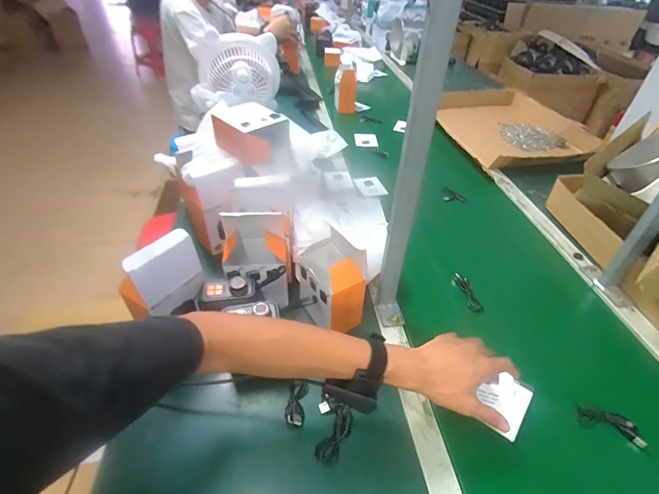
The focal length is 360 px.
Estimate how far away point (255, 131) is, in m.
0.638
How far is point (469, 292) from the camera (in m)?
0.679
